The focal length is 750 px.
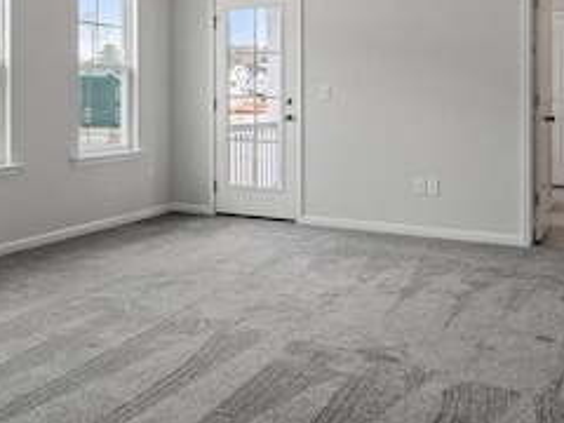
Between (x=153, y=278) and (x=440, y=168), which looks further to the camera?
(x=440, y=168)

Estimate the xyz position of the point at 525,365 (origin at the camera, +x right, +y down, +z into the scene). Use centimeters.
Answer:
(100, 62, 337)

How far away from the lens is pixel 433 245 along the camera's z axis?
5719 mm

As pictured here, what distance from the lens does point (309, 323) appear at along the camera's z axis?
3851mm

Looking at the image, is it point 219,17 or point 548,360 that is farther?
point 219,17

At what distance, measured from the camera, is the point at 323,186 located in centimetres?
641

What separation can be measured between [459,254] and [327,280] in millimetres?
1198

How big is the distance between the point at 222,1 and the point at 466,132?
242 centimetres

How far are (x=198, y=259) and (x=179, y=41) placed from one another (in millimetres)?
2551

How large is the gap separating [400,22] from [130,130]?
8.10ft

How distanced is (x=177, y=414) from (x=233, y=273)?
2023 millimetres

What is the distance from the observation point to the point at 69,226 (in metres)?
5.75

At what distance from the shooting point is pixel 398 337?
12.1 ft

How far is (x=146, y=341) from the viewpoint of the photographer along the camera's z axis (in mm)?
3506

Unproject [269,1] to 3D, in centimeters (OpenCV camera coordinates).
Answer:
(-12, -183, 636)

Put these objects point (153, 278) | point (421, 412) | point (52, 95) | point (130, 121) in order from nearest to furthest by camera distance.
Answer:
point (421, 412) → point (153, 278) → point (52, 95) → point (130, 121)

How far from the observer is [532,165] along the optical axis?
224 inches

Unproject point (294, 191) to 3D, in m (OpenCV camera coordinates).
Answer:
(0.10, -0.19, 6.52)

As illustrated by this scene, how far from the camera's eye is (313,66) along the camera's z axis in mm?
6295

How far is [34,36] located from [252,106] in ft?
6.96

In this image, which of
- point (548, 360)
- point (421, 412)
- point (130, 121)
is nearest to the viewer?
point (421, 412)

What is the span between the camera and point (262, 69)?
257 inches

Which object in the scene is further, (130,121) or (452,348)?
(130,121)
